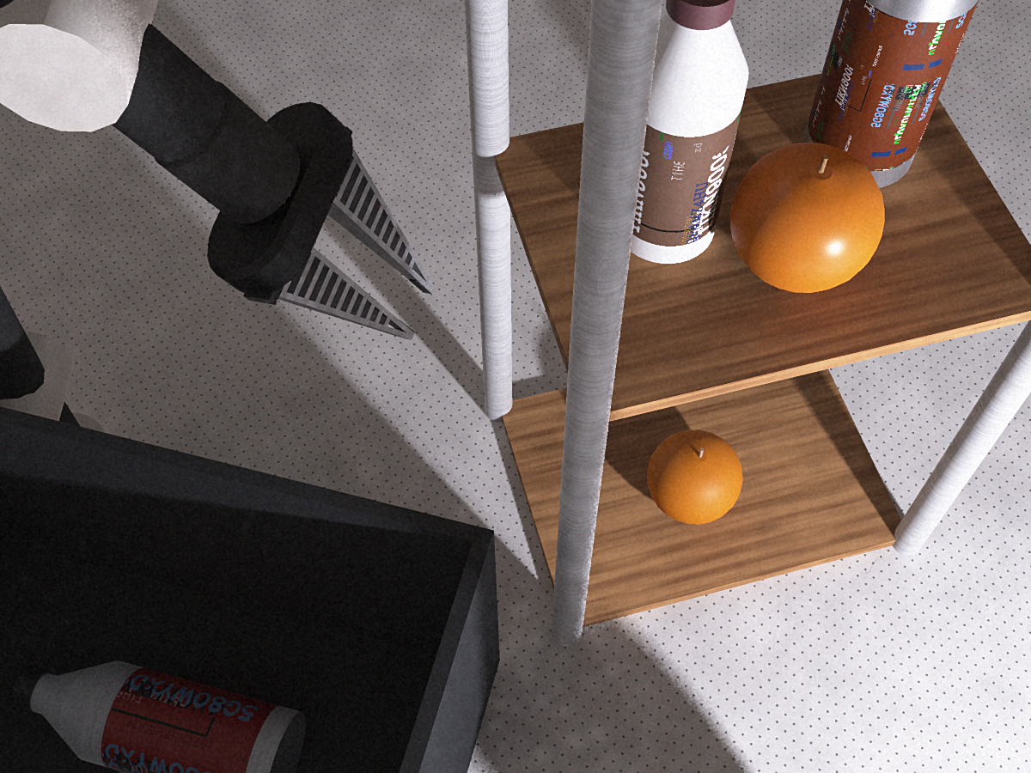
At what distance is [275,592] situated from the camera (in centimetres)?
82.4

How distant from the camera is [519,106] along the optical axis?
1127 millimetres

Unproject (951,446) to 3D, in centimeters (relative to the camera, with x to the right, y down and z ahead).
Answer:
(28.1, 3.8, 76.8)

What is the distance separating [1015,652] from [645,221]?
0.459 metres

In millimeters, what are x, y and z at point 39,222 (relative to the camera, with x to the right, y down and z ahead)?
(-421, -145, 1056)

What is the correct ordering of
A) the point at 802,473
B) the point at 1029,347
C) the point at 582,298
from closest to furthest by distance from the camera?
the point at 582,298 → the point at 1029,347 → the point at 802,473

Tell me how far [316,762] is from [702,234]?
0.444 m

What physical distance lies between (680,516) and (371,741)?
0.874 ft

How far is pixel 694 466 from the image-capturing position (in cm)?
84.4

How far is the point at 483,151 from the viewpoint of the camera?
2.242ft

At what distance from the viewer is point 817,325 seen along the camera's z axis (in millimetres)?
623

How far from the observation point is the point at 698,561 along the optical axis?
0.874 meters

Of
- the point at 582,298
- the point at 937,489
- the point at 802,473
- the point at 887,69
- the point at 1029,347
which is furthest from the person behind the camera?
the point at 802,473

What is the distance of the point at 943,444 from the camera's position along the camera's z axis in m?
0.936

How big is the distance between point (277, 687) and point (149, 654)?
3.79 inches

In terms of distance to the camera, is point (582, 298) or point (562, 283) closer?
point (582, 298)

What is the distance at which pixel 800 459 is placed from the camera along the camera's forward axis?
91.8 cm

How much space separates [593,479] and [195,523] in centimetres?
27.3

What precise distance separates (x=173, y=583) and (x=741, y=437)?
1.447 feet

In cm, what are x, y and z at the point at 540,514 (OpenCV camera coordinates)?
(1.9, 9.6, 89.5)

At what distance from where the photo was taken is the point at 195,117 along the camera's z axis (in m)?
0.536

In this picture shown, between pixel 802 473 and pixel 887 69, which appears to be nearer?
pixel 887 69
